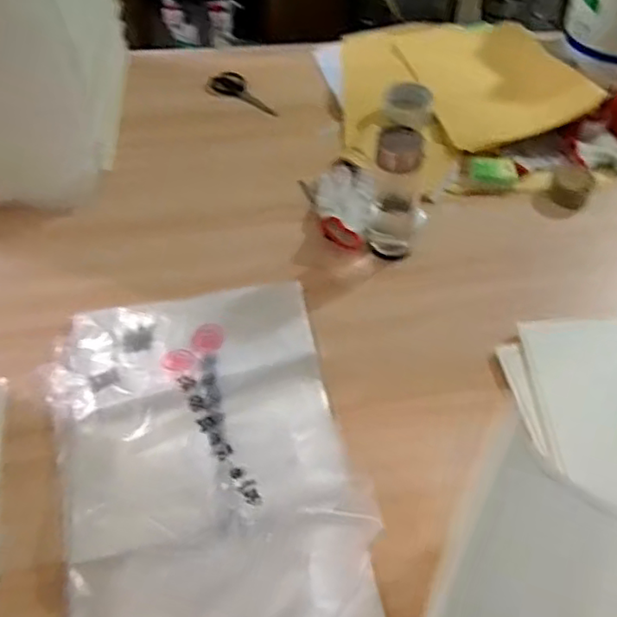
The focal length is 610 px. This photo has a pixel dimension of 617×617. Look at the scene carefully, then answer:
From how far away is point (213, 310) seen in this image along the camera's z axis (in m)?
0.832

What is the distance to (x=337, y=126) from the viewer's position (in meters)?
1.097

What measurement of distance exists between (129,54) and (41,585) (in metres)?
1.016

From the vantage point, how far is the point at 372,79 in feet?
3.841

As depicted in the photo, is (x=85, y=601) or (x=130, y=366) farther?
(x=130, y=366)

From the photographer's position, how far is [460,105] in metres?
1.106

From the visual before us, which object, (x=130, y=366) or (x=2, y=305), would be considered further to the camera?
(x=2, y=305)

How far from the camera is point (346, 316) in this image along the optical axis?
2.686 ft

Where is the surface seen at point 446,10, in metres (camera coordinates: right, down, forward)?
(0.325, -0.693, 1.397)

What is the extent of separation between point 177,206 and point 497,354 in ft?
1.748

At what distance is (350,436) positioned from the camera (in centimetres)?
70.5

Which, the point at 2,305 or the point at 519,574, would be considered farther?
the point at 2,305

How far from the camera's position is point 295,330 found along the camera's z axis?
2.632 ft

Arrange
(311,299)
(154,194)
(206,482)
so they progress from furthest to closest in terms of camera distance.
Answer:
(154,194), (311,299), (206,482)

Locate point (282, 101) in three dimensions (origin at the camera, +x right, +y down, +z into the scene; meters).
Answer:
(-0.044, -0.385, 1.153)

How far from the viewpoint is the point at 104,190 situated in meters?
0.983

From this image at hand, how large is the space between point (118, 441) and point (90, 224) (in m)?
0.389

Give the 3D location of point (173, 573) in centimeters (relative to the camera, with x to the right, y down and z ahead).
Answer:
(-12.4, 25.0, 58.9)

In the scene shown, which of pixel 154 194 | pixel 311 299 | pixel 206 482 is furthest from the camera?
pixel 154 194

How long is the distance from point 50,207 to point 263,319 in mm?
392

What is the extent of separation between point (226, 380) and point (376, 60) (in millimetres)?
775

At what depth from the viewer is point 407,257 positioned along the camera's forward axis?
0.917 meters

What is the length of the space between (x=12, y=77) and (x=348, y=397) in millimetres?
634
